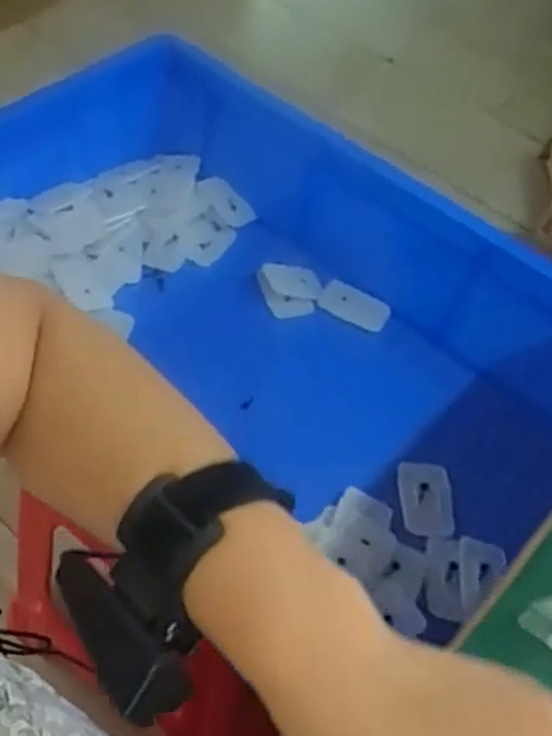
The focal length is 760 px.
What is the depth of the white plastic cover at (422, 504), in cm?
67.4
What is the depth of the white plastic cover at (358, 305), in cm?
79.0
